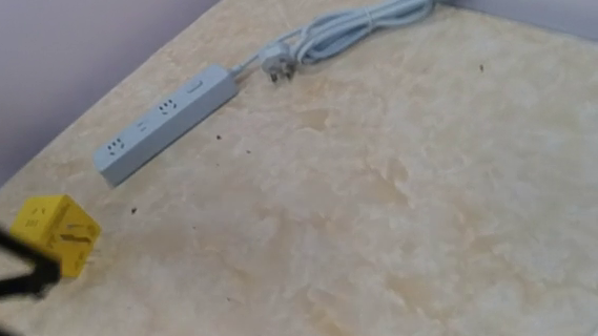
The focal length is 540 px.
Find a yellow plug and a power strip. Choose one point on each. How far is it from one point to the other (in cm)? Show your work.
Yellow plug: at (53, 223), depth ≈ 47.4 cm
Power strip: at (211, 88), depth ≈ 56.0 cm
Gap in the image plane ≈ 19.4 cm
Depth gap = 56.0 - 47.4 = 8.6 cm
Distance = √(gap in the image plane² + depth gap²) = √(19.4² + 8.6²) = 21.2 cm
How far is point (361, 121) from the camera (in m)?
0.468
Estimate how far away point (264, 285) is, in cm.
39.6
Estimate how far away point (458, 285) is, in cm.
32.8
